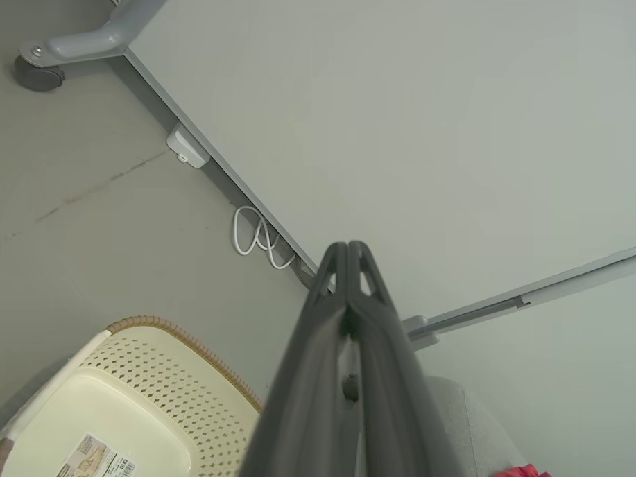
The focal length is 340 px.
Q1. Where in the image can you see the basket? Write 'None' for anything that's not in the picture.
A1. (142, 376)

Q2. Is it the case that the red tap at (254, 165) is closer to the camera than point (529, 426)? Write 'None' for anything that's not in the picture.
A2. None

